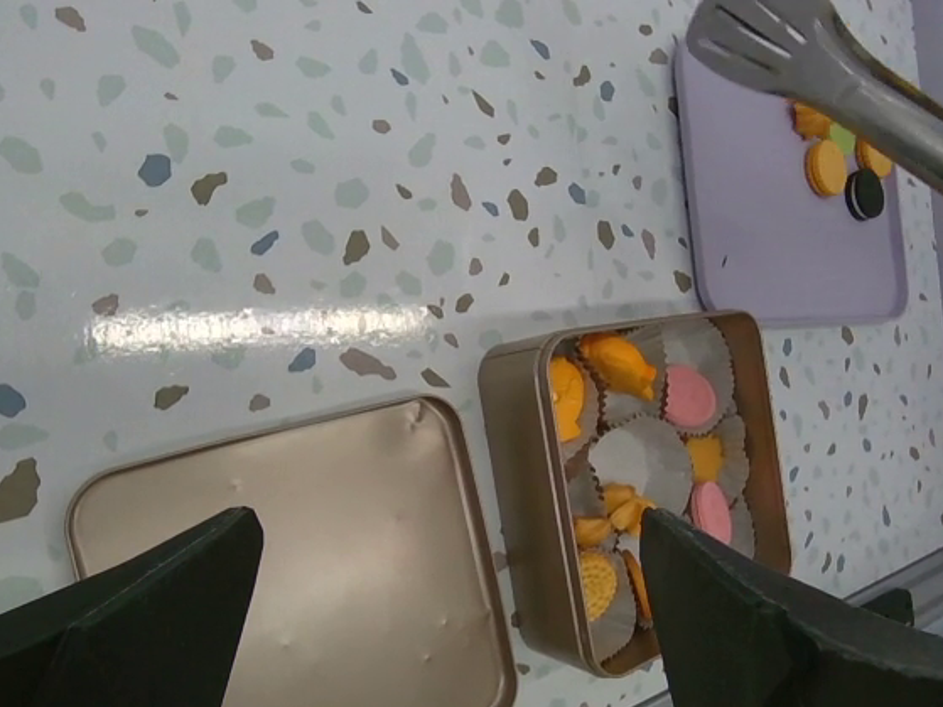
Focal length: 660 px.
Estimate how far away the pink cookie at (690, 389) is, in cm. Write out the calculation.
True size ~ 4.0 cm
Edge pixels: (690, 366), (690, 427)
Apparent size = 427 - 366 = 61 px
Depth = focal length * true size / apparent size = 660 * 4.0 / 61 = 43.3 cm
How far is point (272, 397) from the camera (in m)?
0.31
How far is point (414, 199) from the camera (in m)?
0.35
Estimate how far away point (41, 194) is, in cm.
26.0
